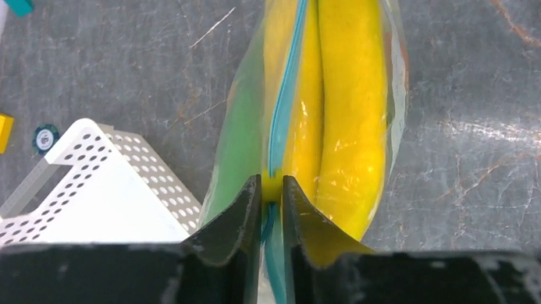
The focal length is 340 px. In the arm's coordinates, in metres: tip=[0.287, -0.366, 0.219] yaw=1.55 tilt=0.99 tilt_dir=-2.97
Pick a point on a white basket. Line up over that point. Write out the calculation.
White basket: pixel (121, 200)
Where the gripper would land: (328, 173)
Gap right in the image ≈ -0.243 m
Gap up in the image ≈ -0.032 m
Image right, in the arm's axes = (cos(yaw), sin(yaw)) = (cos(1.55), sin(1.55)) = (0.021, 1.000)
Image up, in the arm's axes = (-sin(yaw), cos(yaw)) = (-1.000, 0.021)
Move = gap right × image right + gap up × image up = -0.243 × (0.021, 1.000) + (-0.032) × (-1.000, 0.021) = (0.027, -0.244) m
Goal = tip + move = (0.287, -0.366) + (0.027, -0.244) = (0.314, -0.610) m
Length of the move = √(0.027² + (-0.244)²) = 0.245 m
Lined up already (within 0.02 m)? 0.245 ≥ 0.02, so no
